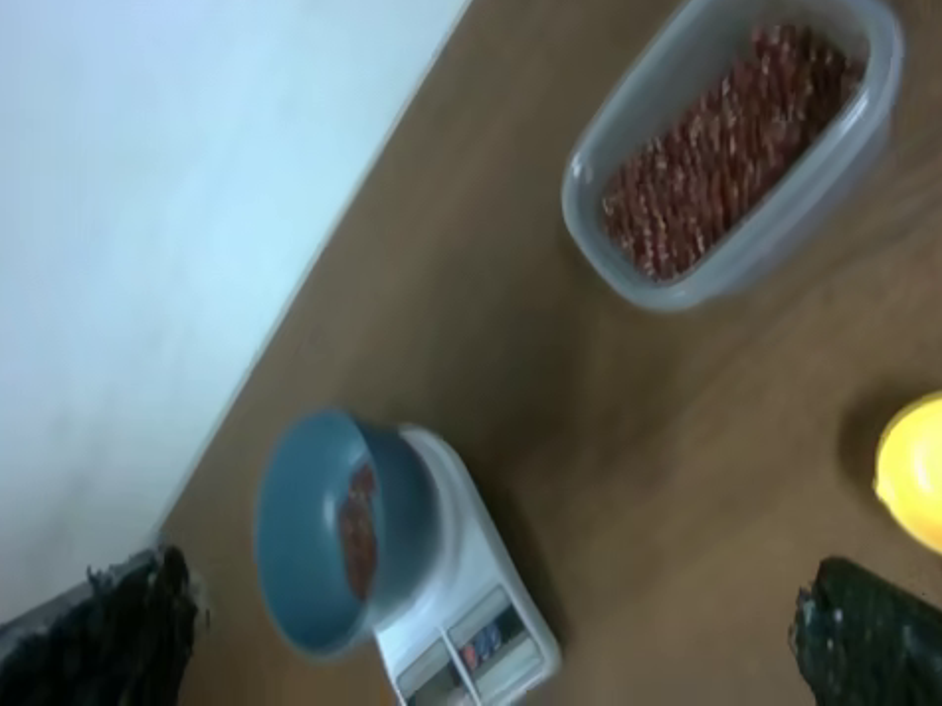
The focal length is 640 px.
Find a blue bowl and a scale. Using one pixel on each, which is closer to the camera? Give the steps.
Blue bowl: pixel (333, 445), depth ~ 50.1 cm
Scale: pixel (468, 647), depth ~ 44.1 cm
Comparison: 44.1 < 50.1
Closer to the camera: scale
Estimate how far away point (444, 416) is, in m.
0.52
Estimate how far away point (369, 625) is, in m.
0.40
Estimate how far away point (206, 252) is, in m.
0.64
